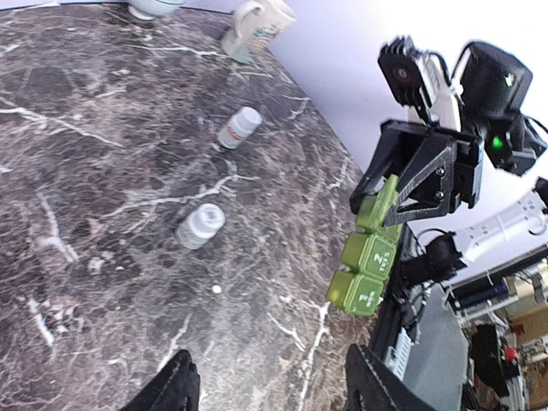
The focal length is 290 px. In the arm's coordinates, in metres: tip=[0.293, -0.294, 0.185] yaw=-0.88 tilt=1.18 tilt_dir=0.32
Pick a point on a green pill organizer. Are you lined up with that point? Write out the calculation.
Green pill organizer: pixel (368, 255)
Spot straight below the gripper: (134, 367)
Gap right in the image: about 0.097 m
Gap up in the image: about 0.075 m
Image right, in the arm's axes = (cos(yaw), sin(yaw)) = (cos(-0.88), sin(-0.88)) = (0.637, -0.771)
Image up, in the arm's axes = (-sin(yaw), cos(yaw)) = (0.771, 0.637)
Move = gap right * image right + gap up * image up = 0.097 * (0.637, -0.771) + 0.075 * (0.771, 0.637) = (0.120, -0.027) m
Goal = tip + move = (0.293, -0.294) + (0.120, -0.027) = (0.413, -0.321) m
Length of the move = sqrt(0.120^2 + (-0.027)^2) = 0.123 m
Lined up (within 0.02 m)? 0.123 >= 0.02, so no
